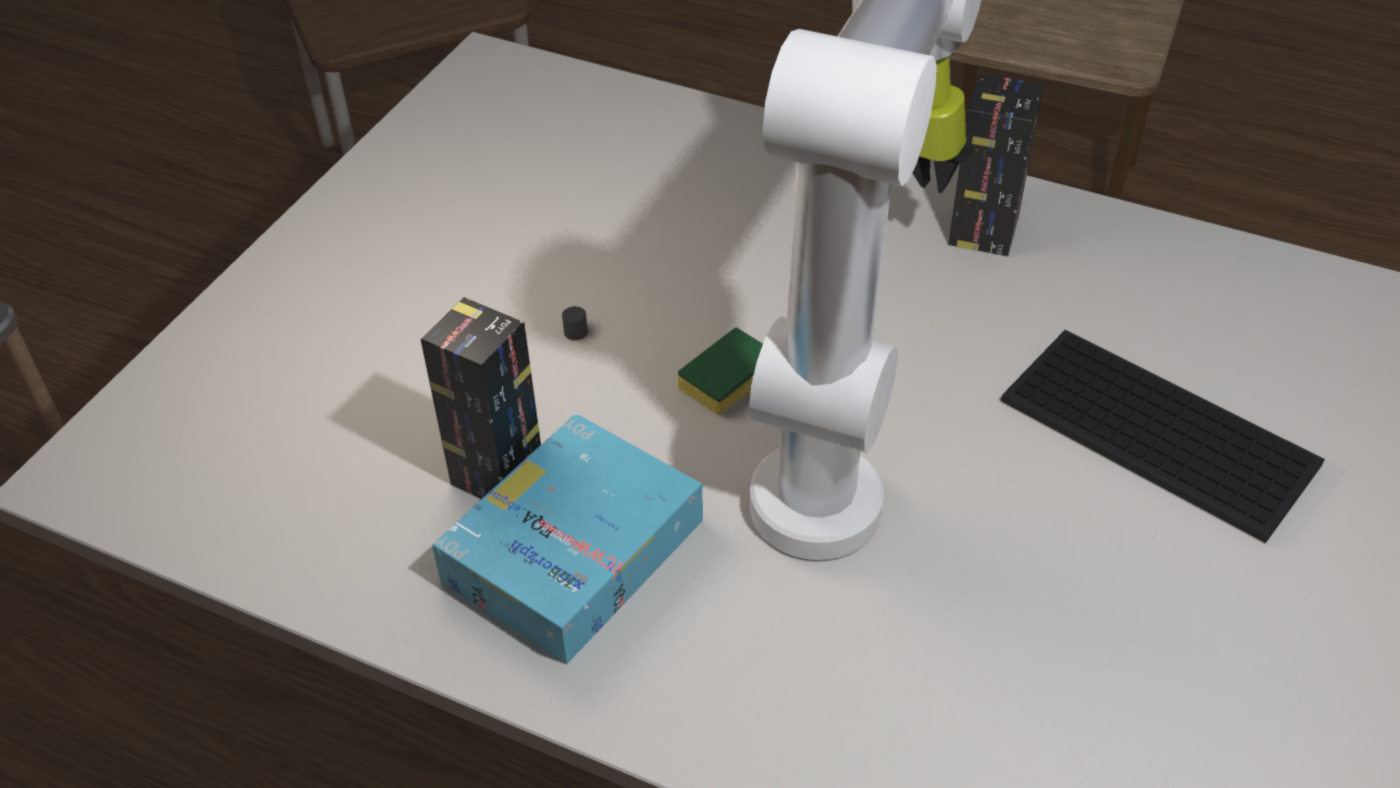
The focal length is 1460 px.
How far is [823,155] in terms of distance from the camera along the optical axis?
3.675 feet

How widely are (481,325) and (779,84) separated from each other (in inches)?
15.76

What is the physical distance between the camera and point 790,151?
113.1 centimetres

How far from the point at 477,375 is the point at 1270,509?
78.0 cm

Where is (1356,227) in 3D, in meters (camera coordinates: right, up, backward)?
(1.393, 0.353, -3.103)

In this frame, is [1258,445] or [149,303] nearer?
[1258,445]

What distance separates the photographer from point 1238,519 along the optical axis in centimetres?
143.1

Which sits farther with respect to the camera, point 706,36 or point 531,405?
point 706,36

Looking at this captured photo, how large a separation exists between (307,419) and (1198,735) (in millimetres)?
939

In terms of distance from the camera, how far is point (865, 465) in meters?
1.457

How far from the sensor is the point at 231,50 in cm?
362.9

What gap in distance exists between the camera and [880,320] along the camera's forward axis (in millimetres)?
1653

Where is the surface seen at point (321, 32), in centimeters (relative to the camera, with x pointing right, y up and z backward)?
(-73.5, 70.2, -283.9)

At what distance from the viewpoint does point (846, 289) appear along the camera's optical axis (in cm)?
121.2

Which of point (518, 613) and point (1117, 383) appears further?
point (1117, 383)

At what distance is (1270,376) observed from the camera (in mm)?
1584

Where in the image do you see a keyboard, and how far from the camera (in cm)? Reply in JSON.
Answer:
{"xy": [1165, 434], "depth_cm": 150.4}

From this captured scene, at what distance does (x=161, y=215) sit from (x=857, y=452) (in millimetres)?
2282
